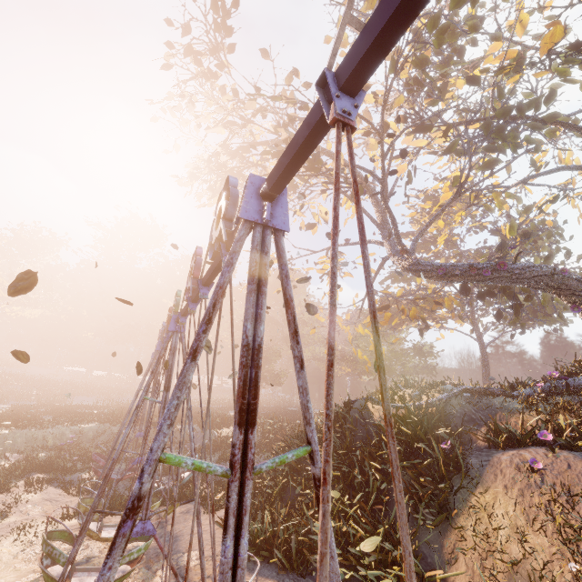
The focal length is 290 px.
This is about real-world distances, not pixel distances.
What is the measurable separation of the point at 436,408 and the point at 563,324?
33374mm

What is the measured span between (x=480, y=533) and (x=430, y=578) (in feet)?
4.98

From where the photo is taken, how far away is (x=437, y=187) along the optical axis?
1938cm

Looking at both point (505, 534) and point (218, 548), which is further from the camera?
point (218, 548)

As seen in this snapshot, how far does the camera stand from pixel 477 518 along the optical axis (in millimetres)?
6836

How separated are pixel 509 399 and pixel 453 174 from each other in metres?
12.9

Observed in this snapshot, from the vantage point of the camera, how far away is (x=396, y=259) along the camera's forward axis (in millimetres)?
15945

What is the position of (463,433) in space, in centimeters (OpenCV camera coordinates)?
(591, 488, 998)

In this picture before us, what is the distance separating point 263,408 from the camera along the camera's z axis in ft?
136

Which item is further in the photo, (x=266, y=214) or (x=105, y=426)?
(x=105, y=426)

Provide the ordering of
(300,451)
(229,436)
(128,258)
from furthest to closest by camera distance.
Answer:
(128,258), (229,436), (300,451)

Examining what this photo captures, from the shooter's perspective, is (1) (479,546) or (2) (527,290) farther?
(2) (527,290)

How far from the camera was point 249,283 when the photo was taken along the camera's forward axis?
2.11 m

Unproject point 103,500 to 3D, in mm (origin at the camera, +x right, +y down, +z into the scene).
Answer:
(-5636, 6291, 8734)

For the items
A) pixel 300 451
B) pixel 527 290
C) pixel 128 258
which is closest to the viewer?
pixel 300 451

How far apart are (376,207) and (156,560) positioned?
1949cm

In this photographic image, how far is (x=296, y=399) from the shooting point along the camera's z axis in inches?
3132

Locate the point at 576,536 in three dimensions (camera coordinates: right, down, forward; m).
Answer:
(5.29, 4.55, 5.39)

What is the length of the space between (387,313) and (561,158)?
15548 mm

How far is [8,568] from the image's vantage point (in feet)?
25.1

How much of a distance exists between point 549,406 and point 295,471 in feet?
31.3

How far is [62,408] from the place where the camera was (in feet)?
99.6

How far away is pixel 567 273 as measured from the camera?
460 inches
